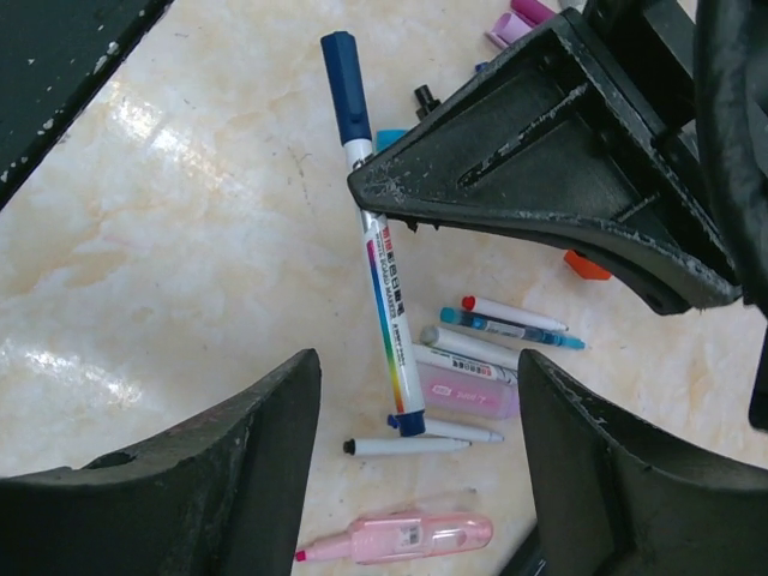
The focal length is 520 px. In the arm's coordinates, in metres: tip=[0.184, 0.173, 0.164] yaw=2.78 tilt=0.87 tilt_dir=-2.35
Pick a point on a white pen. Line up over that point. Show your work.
White pen: at (359, 447)
Going straight down, the gripper lands at: (391, 349)
Offset right in the picture ≈ 0.030 m (as if seen from straight overhead; perspective puts the point's pixel left of the landing spot)
Offset up in the picture ≈ -0.085 m
Picture right, in the arm's axes = (cos(yaw), sin(yaw)) = (cos(2.78), sin(2.78)) = (-0.935, 0.354)
Picture up, in the arm's axes = (-sin(yaw), cos(yaw)) = (-0.354, -0.935)
Move = offset right × picture right + offset up × picture up = 0.030 × (-0.935, 0.354) + (-0.085) × (-0.354, -0.935) = (0.002, 0.090) m
New position = tip + move = (0.184, 0.173) + (0.002, 0.090) = (0.186, 0.263) m
Length of the move = √(0.002² + 0.090²) = 0.090 m
Lined up already (within 0.02 m)? 0.090 ≥ 0.02, so no
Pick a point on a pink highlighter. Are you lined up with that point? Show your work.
Pink highlighter: at (412, 534)
Going straight down, the gripper lands at: (391, 349)
Offset right in the picture ≈ 0.058 m
Offset up in the picture ≈ -0.140 m
Picture right, in the arm's axes = (cos(yaw), sin(yaw)) = (cos(2.78), sin(2.78)) = (-0.935, 0.354)
Picture up, in the arm's axes = (-sin(yaw), cos(yaw)) = (-0.354, -0.935)
Move = offset right × picture right + offset up × picture up = 0.058 × (-0.935, 0.354) + (-0.140) × (-0.354, -0.935) = (-0.005, 0.151) m
New position = tip + move = (0.184, 0.173) + (-0.005, 0.151) = (0.179, 0.324) m
Length of the move = √((-0.005)² + 0.151²) = 0.151 m
Lined up (within 0.02 m)? 0.151 ≥ 0.02, so no
